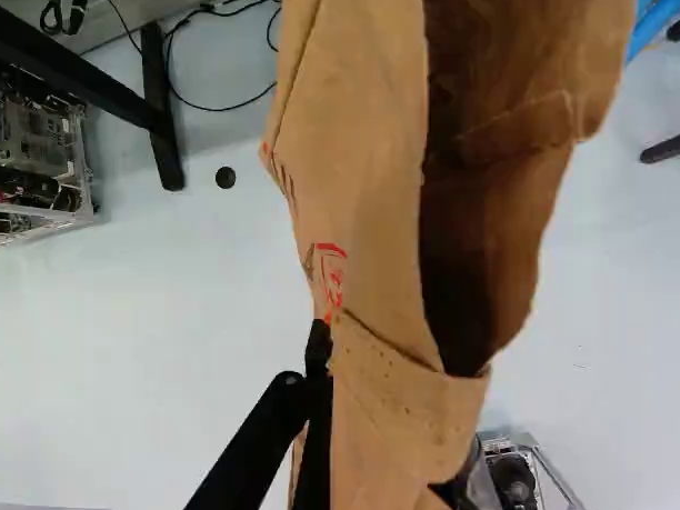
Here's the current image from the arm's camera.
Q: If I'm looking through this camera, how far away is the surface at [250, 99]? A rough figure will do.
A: Depth: 93 centimetres.
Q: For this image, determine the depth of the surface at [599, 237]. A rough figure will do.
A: Approximately 74 centimetres.
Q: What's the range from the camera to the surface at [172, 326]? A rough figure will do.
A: Roughly 96 centimetres from the viewpoint.
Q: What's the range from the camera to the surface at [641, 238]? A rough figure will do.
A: 72 centimetres or so.
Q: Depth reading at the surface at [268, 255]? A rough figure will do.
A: About 91 centimetres.
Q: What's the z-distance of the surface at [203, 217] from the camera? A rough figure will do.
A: About 95 centimetres.
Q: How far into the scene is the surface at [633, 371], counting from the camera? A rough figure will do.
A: Estimated at 72 centimetres.
